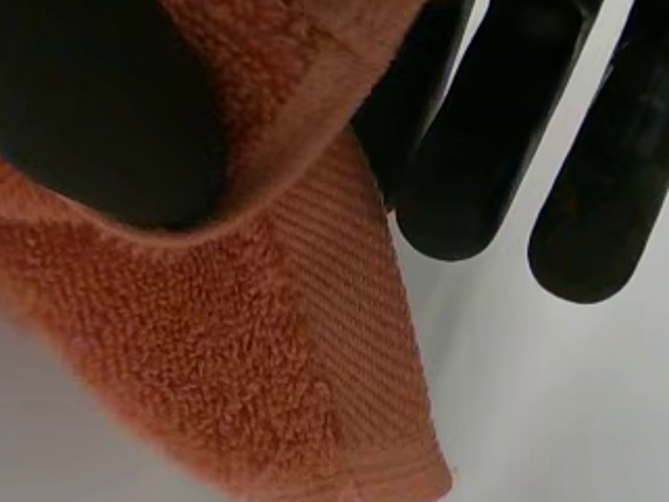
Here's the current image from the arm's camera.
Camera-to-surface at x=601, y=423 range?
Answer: 240 mm
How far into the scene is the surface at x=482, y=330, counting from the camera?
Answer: 235 mm
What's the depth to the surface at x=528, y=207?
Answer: 254 mm
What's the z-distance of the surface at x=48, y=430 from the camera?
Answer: 175 mm
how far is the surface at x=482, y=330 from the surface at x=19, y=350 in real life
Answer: 125 mm
